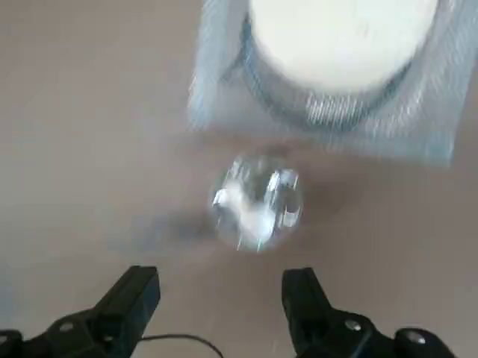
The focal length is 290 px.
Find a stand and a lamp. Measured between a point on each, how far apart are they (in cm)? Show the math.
Stand: pixel (328, 82), depth ≈ 13.5 cm
Lamp: pixel (257, 200), depth ≈ 28.0 cm
Offset across the image ≈ 6.9 cm
Depth offset = 28.0 − 13.5 = 14.5 cm
Distance = √(offset across the image² + depth offset²) = √(6.9² + 14.5²) = 16.1 cm
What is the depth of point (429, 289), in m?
0.289
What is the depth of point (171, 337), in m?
0.315
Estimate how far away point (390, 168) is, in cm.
26.8
